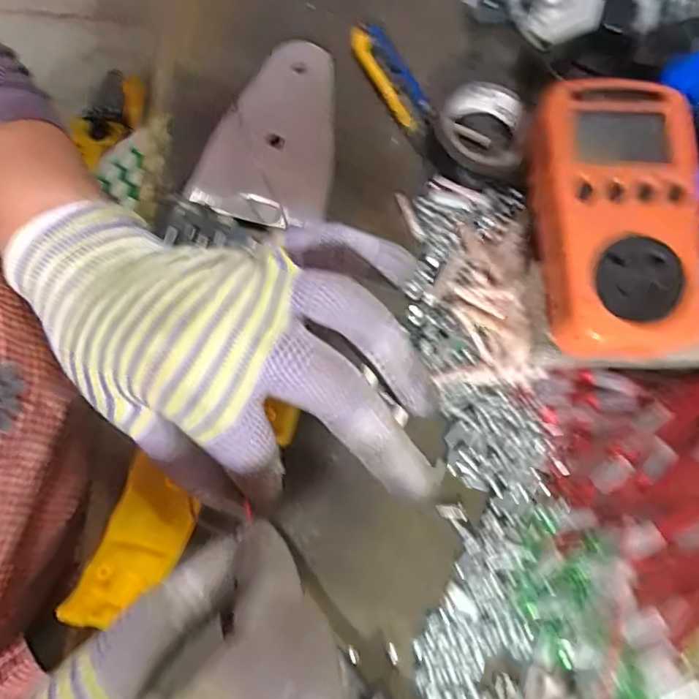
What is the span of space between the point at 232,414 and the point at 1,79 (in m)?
0.22

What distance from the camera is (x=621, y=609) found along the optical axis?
0.833ft

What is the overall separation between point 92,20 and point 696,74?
4.200ft

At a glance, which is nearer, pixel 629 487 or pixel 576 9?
pixel 629 487

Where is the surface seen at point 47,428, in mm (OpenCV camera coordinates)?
(-144, 38, 267)

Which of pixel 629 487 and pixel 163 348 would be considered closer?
pixel 163 348

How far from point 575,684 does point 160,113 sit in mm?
374

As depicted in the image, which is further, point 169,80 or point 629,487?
point 169,80

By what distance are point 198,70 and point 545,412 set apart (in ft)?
0.91

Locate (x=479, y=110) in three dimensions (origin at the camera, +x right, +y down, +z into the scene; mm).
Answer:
(77, -141, 331)

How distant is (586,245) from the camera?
9.82 inches

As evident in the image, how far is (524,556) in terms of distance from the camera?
27.9cm

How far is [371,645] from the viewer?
0.894 feet

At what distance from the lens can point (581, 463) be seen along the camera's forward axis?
273mm

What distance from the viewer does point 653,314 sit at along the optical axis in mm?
243

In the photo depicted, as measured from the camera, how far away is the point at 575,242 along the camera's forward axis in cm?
25.0

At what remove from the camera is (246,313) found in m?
0.19

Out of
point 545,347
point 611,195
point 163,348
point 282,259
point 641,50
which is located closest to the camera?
point 163,348

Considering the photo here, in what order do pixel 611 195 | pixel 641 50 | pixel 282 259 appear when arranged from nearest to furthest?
pixel 282 259
pixel 611 195
pixel 641 50

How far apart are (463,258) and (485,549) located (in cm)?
15.3

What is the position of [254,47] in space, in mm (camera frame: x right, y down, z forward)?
(-58, -185, 343)

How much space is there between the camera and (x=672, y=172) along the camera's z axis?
25.6 centimetres

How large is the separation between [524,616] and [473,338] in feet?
0.46
